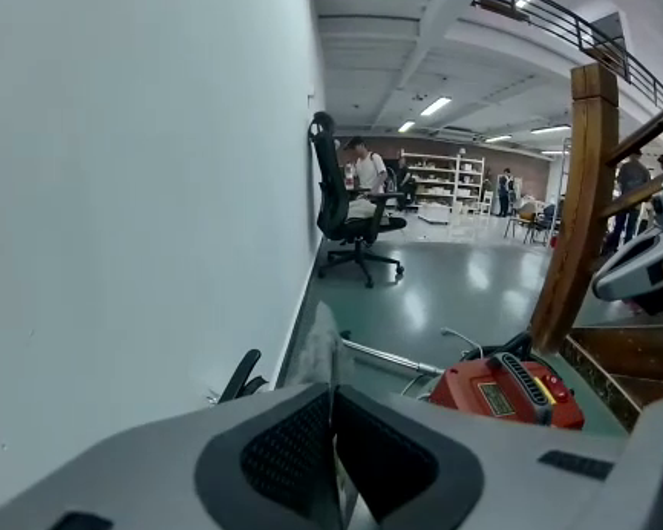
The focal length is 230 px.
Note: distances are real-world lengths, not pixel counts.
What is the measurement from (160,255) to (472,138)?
591.1cm

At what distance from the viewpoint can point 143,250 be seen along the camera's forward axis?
8.44 inches

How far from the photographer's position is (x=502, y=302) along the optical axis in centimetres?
134.5

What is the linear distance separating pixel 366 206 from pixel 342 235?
255 millimetres

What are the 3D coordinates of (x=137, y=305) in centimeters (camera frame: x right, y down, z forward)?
(-20.9, 4.2, 20.2)

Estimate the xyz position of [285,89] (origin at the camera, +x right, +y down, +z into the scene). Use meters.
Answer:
(-0.184, -0.715, 0.807)

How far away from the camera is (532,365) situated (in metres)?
0.323

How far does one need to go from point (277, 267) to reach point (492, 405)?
70.8 centimetres

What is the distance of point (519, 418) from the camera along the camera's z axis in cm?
22.6

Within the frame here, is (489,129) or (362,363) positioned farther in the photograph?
(489,129)

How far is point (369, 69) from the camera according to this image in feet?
10.022

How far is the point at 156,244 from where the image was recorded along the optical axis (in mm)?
237

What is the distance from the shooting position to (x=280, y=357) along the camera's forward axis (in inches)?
30.85

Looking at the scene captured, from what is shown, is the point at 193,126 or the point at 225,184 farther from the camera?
the point at 225,184

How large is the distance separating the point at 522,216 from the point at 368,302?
4.675m

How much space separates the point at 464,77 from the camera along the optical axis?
9.455 ft

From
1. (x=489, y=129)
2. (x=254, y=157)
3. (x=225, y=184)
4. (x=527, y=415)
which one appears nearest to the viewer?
(x=527, y=415)

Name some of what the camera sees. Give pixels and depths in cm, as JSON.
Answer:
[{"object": "office chair", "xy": [340, 219], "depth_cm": 144.7}]
